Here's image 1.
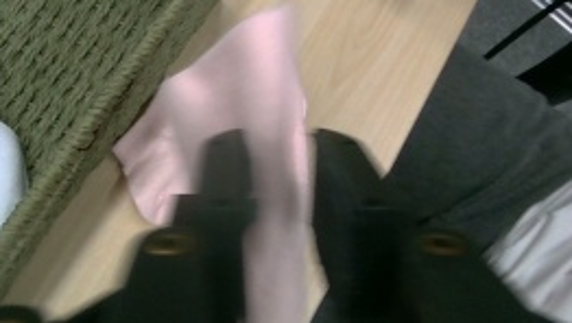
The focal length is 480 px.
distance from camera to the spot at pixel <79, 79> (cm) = 28.0
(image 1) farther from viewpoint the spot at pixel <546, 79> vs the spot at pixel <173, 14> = spot at pixel <546, 79>
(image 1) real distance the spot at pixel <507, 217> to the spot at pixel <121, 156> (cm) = 36.5
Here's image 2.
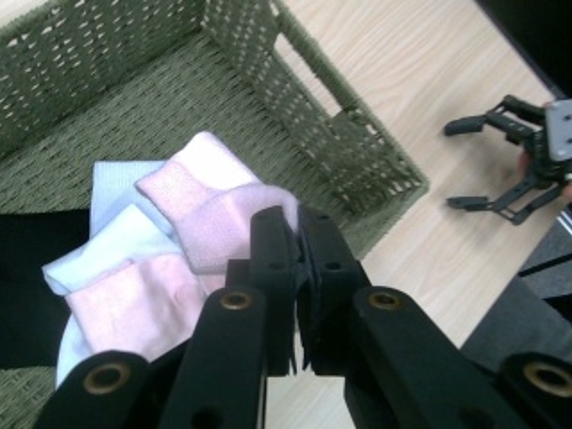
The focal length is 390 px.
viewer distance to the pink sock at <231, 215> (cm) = 13.0
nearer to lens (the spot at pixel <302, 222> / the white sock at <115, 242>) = spot at pixel <302, 222>
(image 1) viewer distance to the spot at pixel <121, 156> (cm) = 28.9
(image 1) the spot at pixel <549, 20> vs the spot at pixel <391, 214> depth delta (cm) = 135.5
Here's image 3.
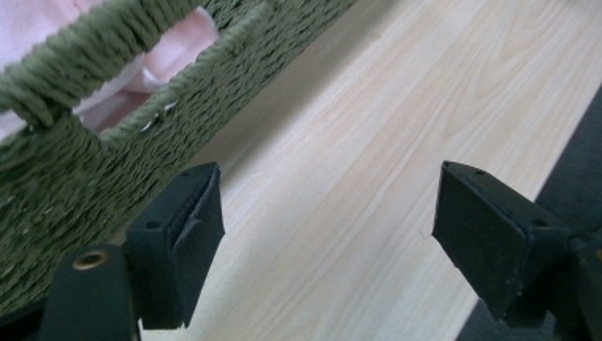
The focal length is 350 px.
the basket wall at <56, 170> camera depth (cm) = 9.8
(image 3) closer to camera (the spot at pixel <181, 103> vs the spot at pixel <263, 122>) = spot at pixel <181, 103>
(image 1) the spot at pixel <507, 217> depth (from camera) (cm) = 47.2
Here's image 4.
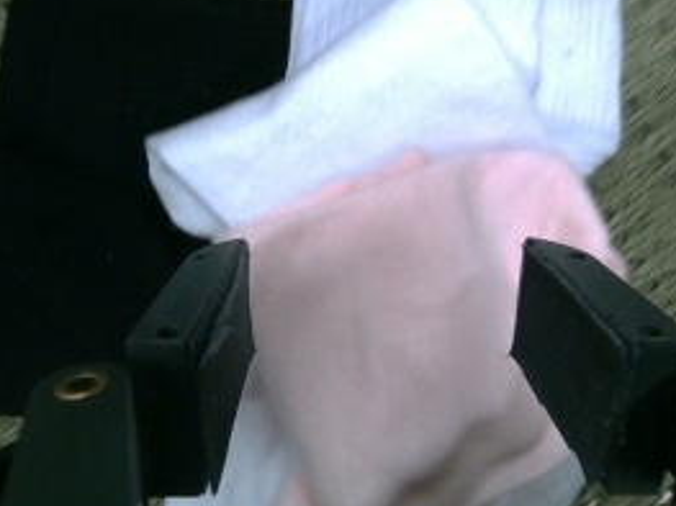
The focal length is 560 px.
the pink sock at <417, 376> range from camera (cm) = 12.6
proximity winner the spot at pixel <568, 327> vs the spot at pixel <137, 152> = spot at pixel <568, 327>
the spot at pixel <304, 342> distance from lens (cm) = 12.3
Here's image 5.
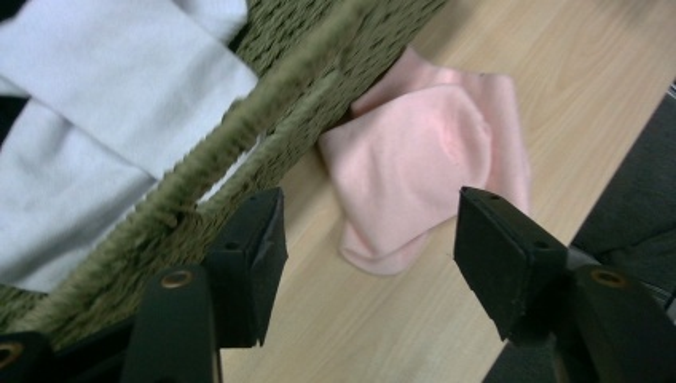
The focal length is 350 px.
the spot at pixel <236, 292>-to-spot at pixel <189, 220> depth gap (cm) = 4.1
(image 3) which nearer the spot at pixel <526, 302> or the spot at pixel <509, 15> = spot at pixel <526, 302>
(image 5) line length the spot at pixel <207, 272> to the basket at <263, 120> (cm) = 4.7
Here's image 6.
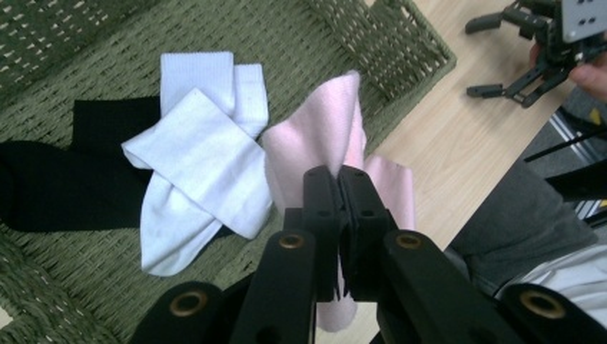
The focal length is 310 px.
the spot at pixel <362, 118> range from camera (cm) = 36.0
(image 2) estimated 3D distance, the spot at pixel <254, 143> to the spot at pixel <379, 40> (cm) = 20.8
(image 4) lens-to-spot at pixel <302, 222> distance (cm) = 13.1
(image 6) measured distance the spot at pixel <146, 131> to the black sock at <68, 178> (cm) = 7.6
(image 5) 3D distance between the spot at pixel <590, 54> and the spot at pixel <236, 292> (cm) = 31.8
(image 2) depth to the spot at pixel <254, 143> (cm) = 38.0
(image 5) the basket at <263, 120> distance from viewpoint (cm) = 9.9
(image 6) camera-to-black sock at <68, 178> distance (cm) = 26.5
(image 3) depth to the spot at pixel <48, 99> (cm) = 7.9
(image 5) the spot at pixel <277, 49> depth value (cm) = 21.7
